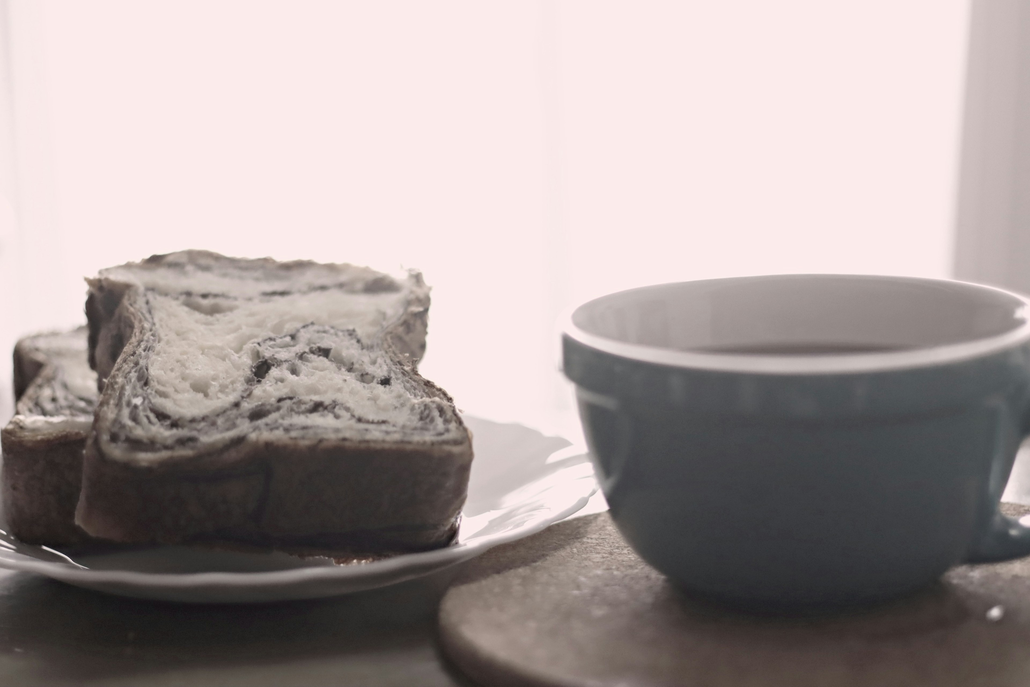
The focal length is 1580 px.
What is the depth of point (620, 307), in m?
0.382
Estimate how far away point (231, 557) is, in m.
0.398
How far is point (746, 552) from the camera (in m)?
0.332
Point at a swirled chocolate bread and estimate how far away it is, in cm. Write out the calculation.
Position in the image: (268, 408)
Endpoints: (95, 368), (469, 451)
Size in the image = sqrt((469 - 95)^2 + (451 - 368)^2) = 383 px
Actual size: about 9.8 cm
Depth = focal length * actual size / size in the image = 1580 * 9.8 / 383 = 40.4 cm
